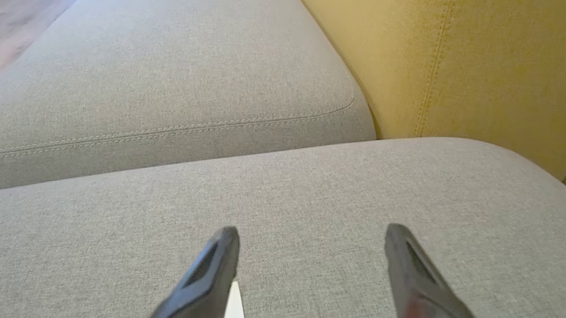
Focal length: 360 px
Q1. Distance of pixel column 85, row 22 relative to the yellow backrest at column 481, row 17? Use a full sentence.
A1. Going straight from the yellow backrest at column 481, row 17 to pixel column 85, row 22 covers 65.0 cm.

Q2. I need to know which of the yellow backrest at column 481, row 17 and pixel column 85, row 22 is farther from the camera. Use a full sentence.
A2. Of the yellow backrest at column 481, row 17 and pixel column 85, row 22, the one farther from the camera is pixel column 85, row 22.

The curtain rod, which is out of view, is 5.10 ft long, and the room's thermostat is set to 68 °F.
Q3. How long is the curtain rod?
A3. 5.10 ft

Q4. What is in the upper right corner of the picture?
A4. It is a yellow upholstered part of a sofa, such as its back or arm.

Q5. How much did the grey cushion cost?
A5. I can't tell what the cushion cost from the photo.

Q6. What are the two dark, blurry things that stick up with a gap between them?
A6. The gripper's fingers

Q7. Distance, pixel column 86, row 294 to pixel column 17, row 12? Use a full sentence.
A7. Going straight from pixel column 86, row 294 to pixel column 17, row 12 covers 263.1 cm.

